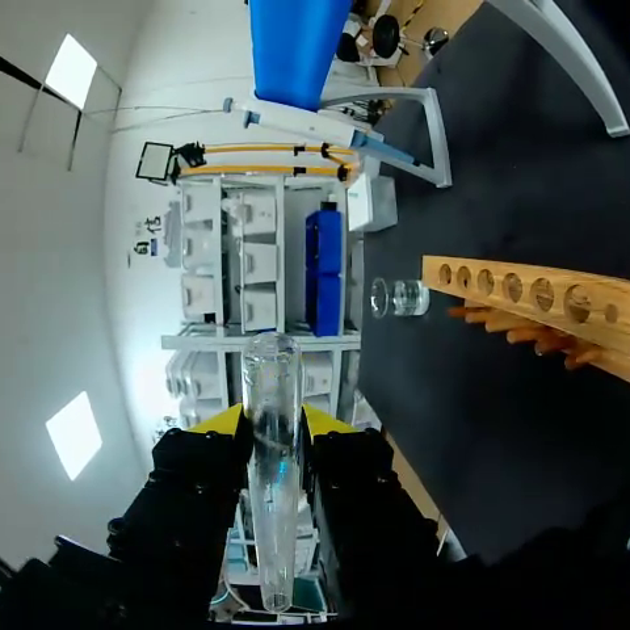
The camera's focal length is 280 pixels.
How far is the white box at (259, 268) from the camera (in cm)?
180.9
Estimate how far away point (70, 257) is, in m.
1.825
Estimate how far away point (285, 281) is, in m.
2.385
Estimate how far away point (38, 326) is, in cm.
146.9
